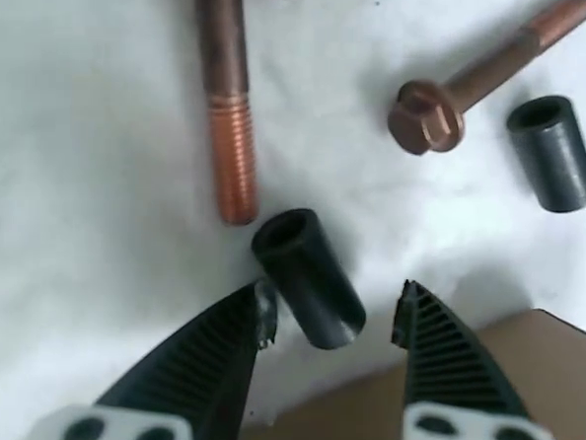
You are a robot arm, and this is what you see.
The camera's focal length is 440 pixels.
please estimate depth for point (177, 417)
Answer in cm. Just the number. 8.2
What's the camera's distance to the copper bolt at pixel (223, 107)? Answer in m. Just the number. 0.097
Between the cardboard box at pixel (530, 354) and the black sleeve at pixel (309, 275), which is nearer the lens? black sleeve
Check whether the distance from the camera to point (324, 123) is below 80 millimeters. no
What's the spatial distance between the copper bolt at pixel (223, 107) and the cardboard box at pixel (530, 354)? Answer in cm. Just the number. 12.5
